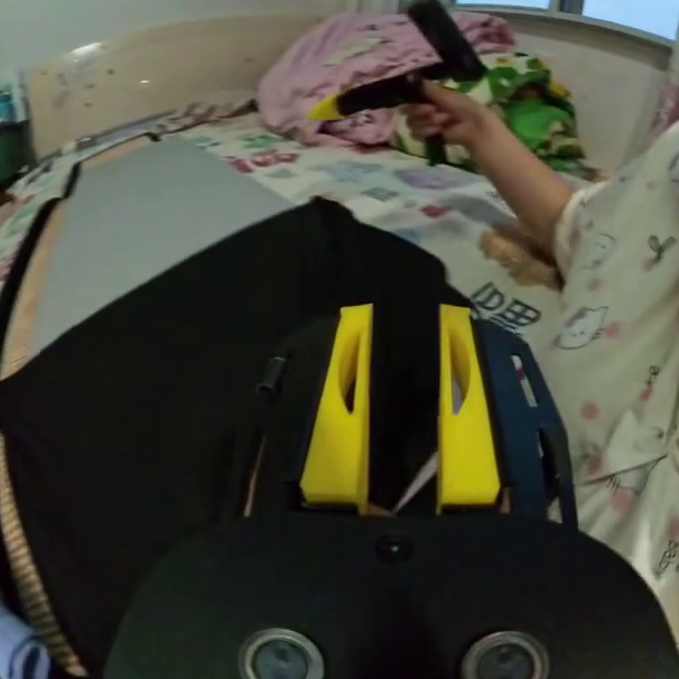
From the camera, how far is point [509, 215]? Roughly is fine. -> 0.46m
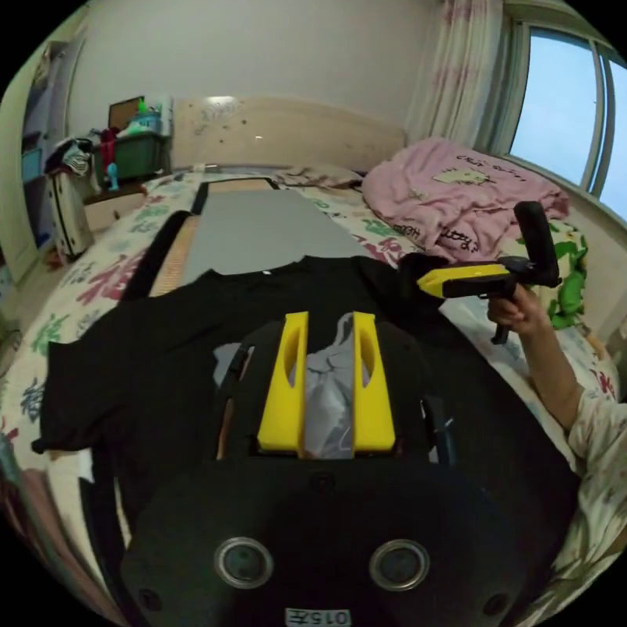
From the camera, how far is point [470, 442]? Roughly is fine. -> 0.19m
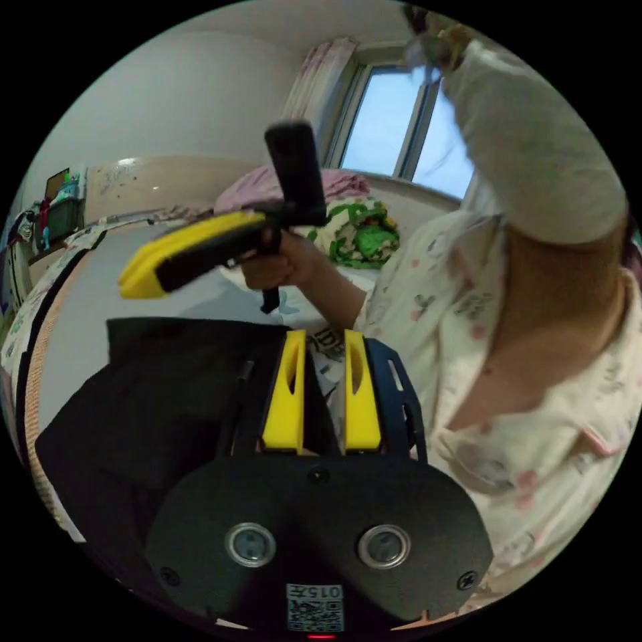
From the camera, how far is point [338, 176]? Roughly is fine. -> 0.82m
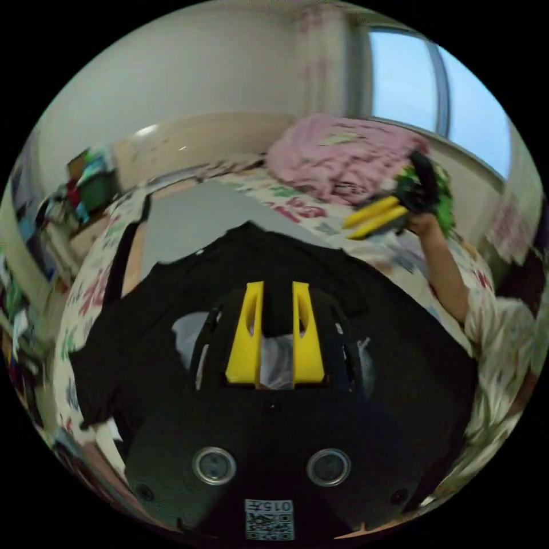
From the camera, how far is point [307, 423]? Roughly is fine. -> 0.04m
